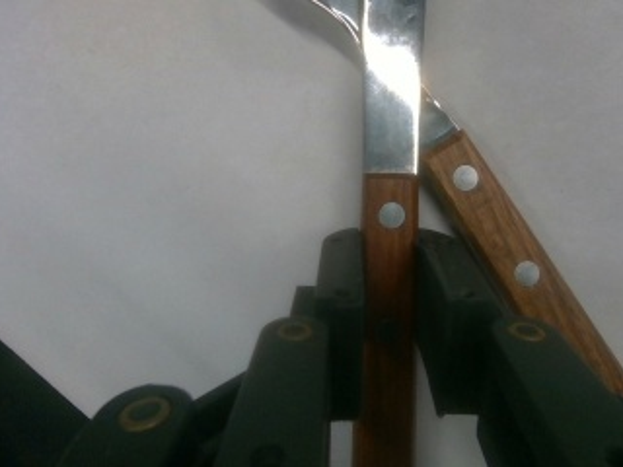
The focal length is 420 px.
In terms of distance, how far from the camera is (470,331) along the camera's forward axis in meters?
0.066

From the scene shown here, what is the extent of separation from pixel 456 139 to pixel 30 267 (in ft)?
0.398

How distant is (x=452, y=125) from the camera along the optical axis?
88 mm

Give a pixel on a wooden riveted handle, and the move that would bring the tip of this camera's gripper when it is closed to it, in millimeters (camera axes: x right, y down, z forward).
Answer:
(390, 242), offset (-3, -5, -27)

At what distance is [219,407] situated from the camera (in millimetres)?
64

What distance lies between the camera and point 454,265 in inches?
2.98

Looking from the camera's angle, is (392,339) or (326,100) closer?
(392,339)

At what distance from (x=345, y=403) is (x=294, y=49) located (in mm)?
90

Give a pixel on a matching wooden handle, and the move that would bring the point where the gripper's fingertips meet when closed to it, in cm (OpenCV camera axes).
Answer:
(497, 234), offset (2.5, -0.6, -1.4)

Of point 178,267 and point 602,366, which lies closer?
point 602,366

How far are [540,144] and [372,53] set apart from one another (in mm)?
53

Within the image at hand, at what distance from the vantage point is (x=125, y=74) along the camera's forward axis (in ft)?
0.401

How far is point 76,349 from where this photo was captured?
125 millimetres

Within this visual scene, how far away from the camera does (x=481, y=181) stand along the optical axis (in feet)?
0.320

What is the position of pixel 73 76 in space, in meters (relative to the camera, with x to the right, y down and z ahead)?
(-0.066, -0.044, 0.125)

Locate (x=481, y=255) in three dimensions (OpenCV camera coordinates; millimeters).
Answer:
(42, 5, 100)

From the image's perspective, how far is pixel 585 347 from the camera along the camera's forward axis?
0.088m

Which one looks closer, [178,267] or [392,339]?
[392,339]
